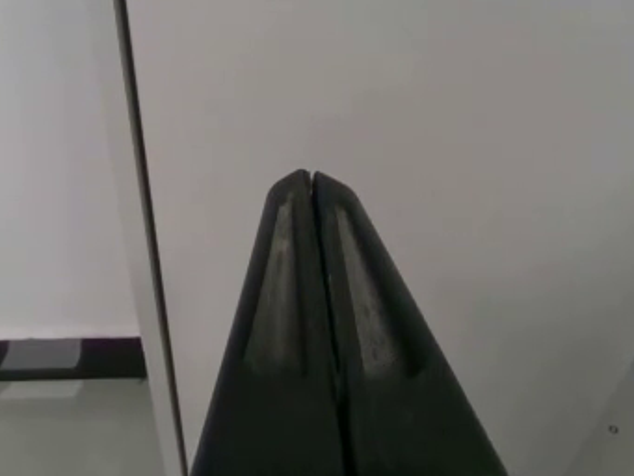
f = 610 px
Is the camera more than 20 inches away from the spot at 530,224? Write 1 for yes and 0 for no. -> 0
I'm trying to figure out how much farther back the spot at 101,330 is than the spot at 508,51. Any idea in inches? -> 18.2
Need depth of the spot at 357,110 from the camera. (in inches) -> 7.6
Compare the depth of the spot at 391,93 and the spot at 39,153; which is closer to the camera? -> spot at 391,93
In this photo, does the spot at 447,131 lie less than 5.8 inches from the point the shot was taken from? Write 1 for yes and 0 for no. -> 0
